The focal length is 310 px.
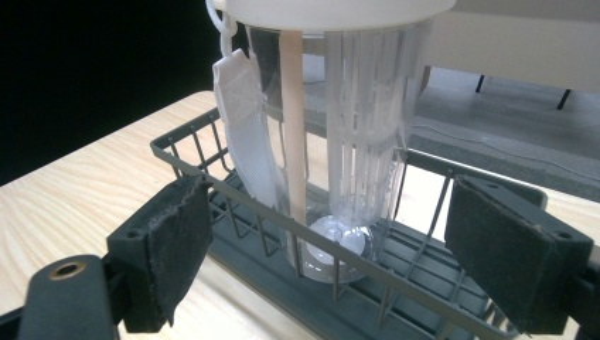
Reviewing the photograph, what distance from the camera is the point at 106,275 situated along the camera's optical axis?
63 mm

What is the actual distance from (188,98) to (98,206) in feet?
0.84

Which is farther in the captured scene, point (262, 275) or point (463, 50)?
point (463, 50)

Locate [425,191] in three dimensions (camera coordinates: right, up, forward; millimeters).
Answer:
(130, -23, 317)

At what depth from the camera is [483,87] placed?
1.98m

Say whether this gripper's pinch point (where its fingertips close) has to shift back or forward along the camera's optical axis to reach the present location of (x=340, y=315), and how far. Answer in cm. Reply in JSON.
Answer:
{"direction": "forward", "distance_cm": 9.5}

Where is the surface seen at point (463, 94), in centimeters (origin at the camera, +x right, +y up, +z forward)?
(102.8, 47.3, 191.8)

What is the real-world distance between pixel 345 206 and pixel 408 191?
0.636ft

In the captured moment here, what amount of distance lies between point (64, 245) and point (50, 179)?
0.13 metres

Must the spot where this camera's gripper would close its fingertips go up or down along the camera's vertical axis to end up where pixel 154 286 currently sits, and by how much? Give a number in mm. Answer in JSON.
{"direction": "down", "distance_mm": 19}

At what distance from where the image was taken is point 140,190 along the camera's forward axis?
13.46 inches

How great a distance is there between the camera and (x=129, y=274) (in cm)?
6.4

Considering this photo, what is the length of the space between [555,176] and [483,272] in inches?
63.40

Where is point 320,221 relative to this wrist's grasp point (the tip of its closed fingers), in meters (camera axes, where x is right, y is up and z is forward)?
(0.002, -0.019, 0.040)

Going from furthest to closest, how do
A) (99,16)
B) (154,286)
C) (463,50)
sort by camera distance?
(463,50) → (99,16) → (154,286)

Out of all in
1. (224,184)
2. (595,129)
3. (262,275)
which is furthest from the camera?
(595,129)

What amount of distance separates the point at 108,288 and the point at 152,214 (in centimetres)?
1.8

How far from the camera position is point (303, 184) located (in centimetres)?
14.4

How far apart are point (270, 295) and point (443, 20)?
149.3cm

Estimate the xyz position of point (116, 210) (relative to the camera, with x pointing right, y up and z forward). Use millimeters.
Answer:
(-191, -42, 319)

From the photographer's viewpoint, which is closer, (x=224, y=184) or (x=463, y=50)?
(x=224, y=184)

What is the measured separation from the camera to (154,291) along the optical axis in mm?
66

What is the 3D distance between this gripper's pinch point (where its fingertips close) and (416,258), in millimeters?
133

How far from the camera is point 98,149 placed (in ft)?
1.35

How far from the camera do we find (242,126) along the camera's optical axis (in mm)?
155

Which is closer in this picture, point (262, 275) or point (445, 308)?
point (445, 308)

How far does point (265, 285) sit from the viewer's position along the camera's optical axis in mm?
228
